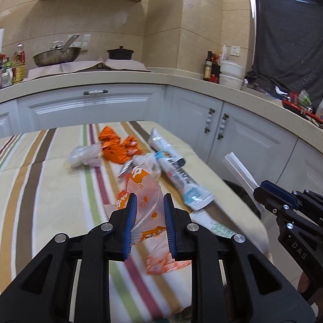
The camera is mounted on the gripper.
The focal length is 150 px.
Q: Given the crumpled orange bag at (115, 146) and the long white tube at (180, 174), return the one farther from the camera.
A: The crumpled orange bag.
Q: Given the point at (174, 286) and the point at (208, 218), return the one farther from the camera.
A: The point at (208, 218).
Q: Given the point at (49, 185) and the point at (64, 209), return the one farther from the camera.
A: The point at (49, 185).
Q: Given the point at (207, 193) and the point at (242, 234), return the one farther from the camera.
A: The point at (207, 193).
Q: What's the distance from my viewpoint to the point at (262, 247) in cm?
A: 16.3 centimeters.
Q: I'm wondering how far the crumpled orange bag at (115, 146) is from the long white tube at (180, 174). In cm, please.
A: 13.3 centimeters.
Q: What is the distance between the point at (242, 234) and the point at (64, 209), measured point to point in cm?
A: 26.4 centimeters.
